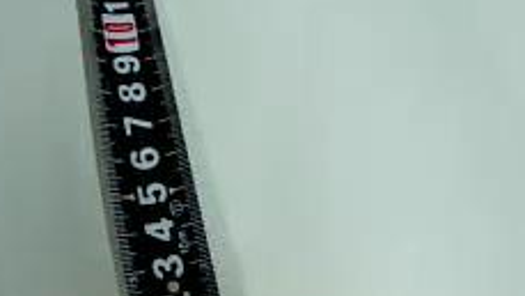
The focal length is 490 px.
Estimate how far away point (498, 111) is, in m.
0.140
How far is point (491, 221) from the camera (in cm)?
12.9
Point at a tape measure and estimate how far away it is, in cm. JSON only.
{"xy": [170, 287], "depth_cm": 11.1}
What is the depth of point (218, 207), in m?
0.137
